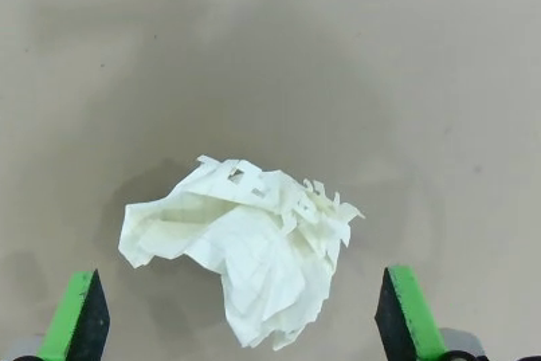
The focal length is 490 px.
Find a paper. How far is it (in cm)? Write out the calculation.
Location: (267, 231)
Opposite edges: (176, 186), (326, 296)
Span in the image = √((326 - 176)² + (296 - 186)²) = 186 px
True span ≈ 5.6 cm
Distance = focal length × true span / span in the image = 490 × 5.6 / 186 = 14.8 cm
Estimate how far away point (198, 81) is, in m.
0.161
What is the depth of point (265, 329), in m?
0.139
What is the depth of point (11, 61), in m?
0.149
